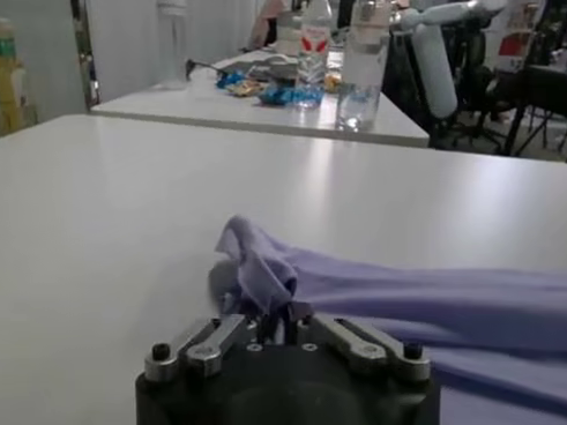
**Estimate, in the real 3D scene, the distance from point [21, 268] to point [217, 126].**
18 in

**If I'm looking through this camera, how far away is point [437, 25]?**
74 in

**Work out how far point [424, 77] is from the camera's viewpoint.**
83 in

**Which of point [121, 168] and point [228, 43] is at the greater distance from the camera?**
point [228, 43]

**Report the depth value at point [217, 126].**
25 in

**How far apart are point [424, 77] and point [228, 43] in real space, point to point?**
112 in

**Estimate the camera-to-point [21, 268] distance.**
10 in

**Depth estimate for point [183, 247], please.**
11 in

